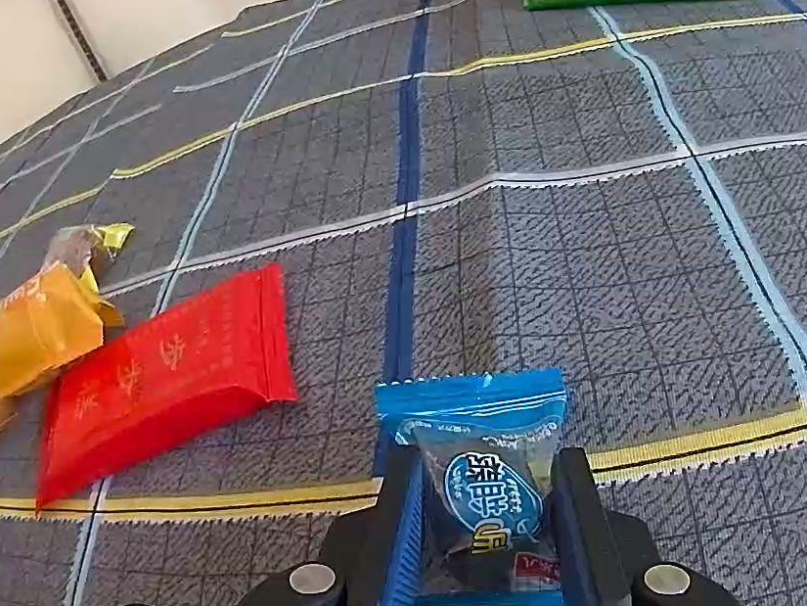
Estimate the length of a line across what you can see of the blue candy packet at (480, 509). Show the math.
Actual size ≈ 4.5 cm
Edge pixels: (469, 376), (487, 592)
Size in pixels = √((487 − 469)² + (592 − 376)²) = 217 px
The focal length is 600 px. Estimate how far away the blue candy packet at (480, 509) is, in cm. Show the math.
Distance = focal length × actual size ÷ size in pixels = 600 × 4.5 ÷ 217 = 12.4 cm
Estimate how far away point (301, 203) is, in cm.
23.8
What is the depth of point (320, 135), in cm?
27.6
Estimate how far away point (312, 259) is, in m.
0.21
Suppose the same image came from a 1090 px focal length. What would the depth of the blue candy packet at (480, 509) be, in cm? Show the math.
Distance = focal length × actual size ÷ size in pixels = 1090 × 4.5 ÷ 217 = 22.6 cm
